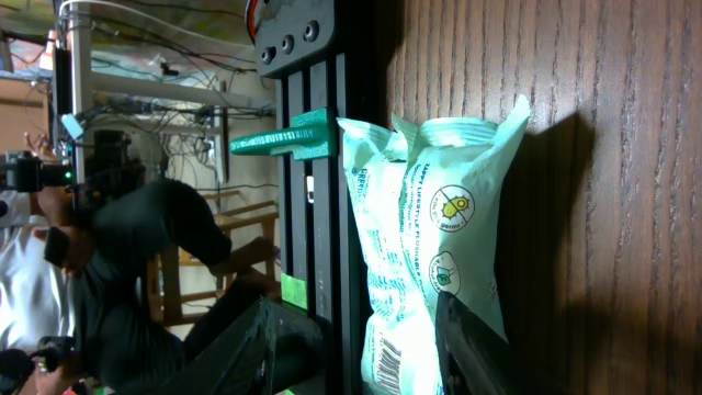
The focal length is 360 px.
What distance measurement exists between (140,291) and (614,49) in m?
1.234

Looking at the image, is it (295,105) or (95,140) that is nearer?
(295,105)

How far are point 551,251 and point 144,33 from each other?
1527 millimetres

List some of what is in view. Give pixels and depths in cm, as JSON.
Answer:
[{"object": "table", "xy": [647, 110], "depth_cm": 9.4}]

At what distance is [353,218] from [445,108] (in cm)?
6.1

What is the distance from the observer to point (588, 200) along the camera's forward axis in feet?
0.346

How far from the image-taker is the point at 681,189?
0.295 ft

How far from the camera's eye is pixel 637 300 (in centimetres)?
9.8

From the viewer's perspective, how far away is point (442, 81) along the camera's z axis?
0.463ft

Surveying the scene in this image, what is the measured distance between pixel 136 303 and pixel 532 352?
46.47 inches

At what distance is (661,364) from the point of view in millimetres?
95

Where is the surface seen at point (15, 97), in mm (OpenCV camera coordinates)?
(-2714, -807, 2886)

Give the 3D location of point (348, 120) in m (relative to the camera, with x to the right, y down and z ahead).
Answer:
(0.000, -0.031, 0.146)

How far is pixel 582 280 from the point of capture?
0.107 metres

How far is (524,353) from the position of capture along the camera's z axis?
0.399ft

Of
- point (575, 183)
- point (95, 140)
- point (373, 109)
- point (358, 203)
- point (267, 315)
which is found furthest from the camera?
point (95, 140)

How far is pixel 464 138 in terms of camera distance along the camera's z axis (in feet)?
0.382

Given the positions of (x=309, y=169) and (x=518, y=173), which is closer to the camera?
(x=518, y=173)
